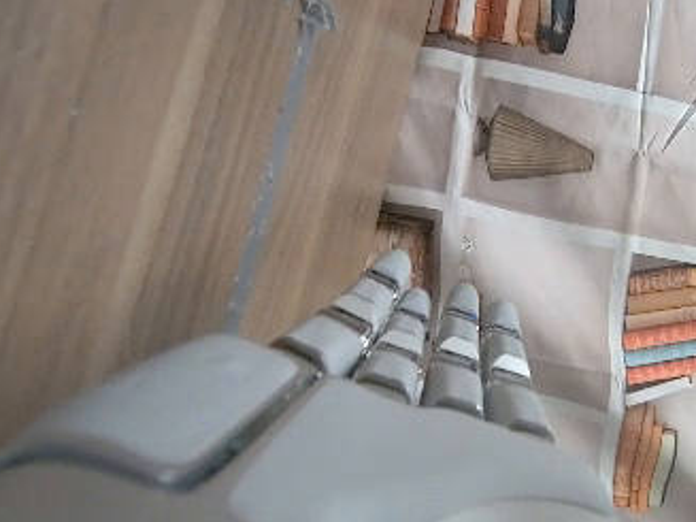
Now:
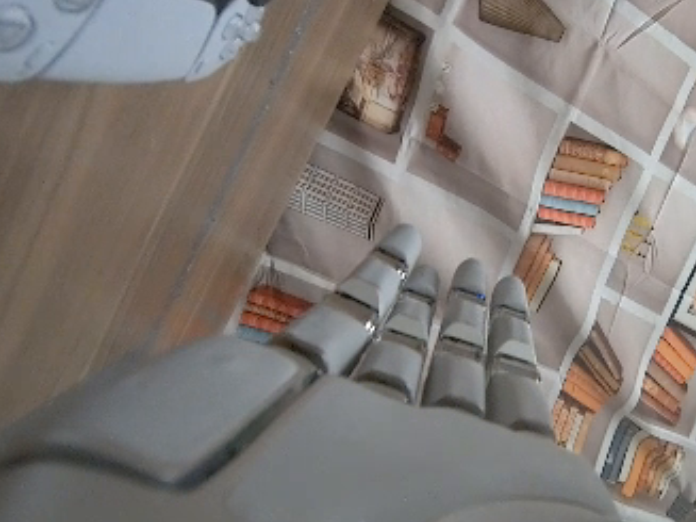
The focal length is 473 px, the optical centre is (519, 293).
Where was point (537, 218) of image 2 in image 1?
[628, 385]
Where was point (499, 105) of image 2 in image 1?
[540, 266]
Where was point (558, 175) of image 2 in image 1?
[637, 322]
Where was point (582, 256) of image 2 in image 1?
out of view
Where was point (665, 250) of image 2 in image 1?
out of view
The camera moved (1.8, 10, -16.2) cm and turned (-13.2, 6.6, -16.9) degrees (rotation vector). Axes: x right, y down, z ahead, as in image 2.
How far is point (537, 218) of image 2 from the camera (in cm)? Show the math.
In image 1: (628, 385)
Lens distortion: small, but non-square pixels can throw off triangulation
Estimated depth ≈ 71.6 cm
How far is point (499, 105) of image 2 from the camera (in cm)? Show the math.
In image 1: (540, 266)
Lens distortion: small, but non-square pixels can throw off triangulation
Estimated depth ≈ 67.1 cm
